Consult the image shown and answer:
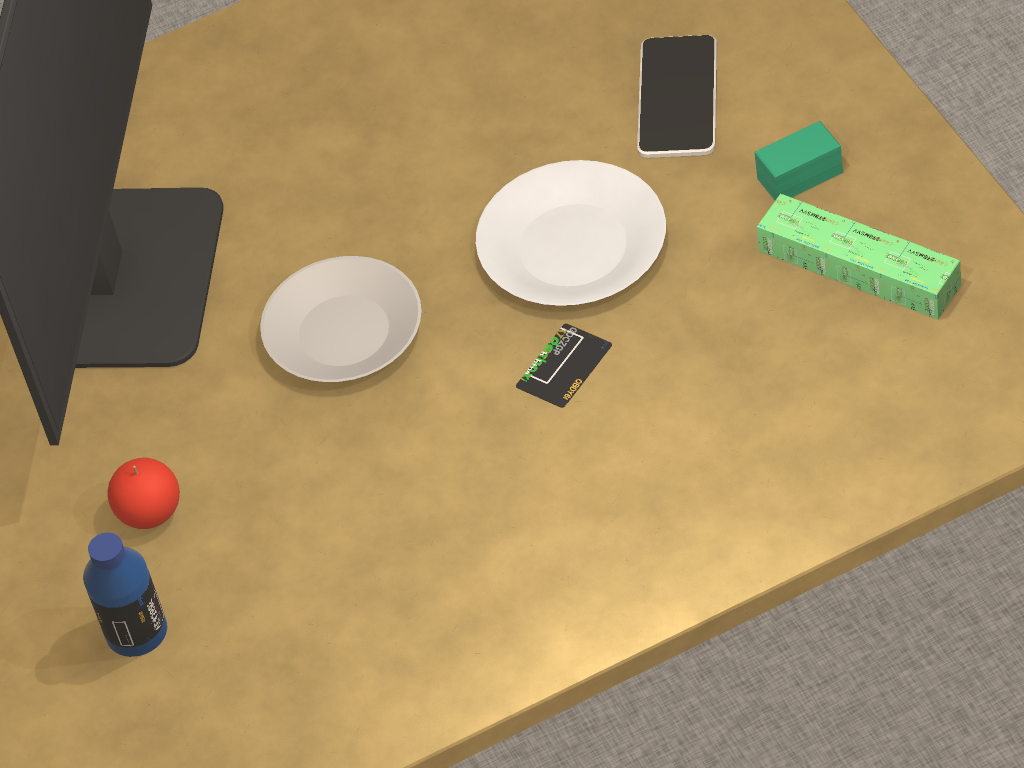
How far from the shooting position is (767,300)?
3.194 metres

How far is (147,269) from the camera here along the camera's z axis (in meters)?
3.302

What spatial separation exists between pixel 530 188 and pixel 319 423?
323 mm

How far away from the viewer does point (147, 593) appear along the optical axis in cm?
298.6

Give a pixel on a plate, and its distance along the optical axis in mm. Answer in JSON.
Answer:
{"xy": [570, 232], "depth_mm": 3272}

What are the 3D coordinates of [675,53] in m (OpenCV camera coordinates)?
(0.162, -0.327, 3.395)

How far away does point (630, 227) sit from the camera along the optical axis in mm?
3263

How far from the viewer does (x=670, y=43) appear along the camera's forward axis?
11.168 feet

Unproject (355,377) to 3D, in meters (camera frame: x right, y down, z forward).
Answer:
(-0.144, -0.006, 3.170)

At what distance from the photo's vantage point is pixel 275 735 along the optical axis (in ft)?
9.717

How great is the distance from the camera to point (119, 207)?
3.357 metres

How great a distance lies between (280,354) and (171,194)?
0.250 m

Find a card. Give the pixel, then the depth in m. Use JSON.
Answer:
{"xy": [564, 365], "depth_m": 3.175}

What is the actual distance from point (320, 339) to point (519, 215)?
23.0cm

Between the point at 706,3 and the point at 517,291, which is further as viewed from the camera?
the point at 706,3

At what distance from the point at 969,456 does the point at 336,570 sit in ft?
1.878

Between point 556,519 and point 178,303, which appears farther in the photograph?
point 178,303

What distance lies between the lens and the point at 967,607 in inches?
150.56
